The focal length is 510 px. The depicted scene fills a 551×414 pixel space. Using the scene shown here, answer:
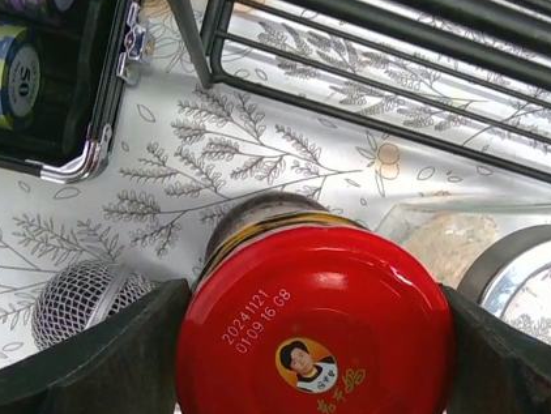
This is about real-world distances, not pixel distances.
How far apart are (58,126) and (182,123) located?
2.03 inches

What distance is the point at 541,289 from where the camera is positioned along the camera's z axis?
150 mm

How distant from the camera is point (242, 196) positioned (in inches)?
9.65

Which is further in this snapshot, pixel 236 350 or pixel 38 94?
pixel 38 94

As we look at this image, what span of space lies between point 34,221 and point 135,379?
159mm

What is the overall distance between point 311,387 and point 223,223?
0.417ft

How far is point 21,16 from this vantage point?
0.670ft

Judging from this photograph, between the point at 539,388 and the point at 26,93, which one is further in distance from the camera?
the point at 26,93

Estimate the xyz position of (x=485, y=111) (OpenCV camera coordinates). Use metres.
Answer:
(0.104, -0.047, 0.248)

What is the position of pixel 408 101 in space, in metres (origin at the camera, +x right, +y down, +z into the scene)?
(0.064, -0.051, 0.245)

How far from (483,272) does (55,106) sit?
182 mm

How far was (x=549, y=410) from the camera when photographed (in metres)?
0.071

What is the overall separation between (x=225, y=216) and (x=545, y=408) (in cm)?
17.8

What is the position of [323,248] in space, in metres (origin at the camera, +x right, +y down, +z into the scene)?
(0.010, 0.009, 0.108)

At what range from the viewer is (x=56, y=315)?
0.199m

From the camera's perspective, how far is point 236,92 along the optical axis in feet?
0.789

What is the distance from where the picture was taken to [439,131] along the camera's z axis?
24.7 centimetres

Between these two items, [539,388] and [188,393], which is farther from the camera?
[188,393]

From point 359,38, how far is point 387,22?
0.143 m

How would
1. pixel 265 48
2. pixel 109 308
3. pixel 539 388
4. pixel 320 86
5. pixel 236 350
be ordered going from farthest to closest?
pixel 320 86, pixel 265 48, pixel 109 308, pixel 236 350, pixel 539 388

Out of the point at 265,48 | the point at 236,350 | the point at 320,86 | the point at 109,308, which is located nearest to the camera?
the point at 236,350

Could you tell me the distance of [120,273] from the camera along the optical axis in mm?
208

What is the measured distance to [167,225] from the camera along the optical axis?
0.243 metres
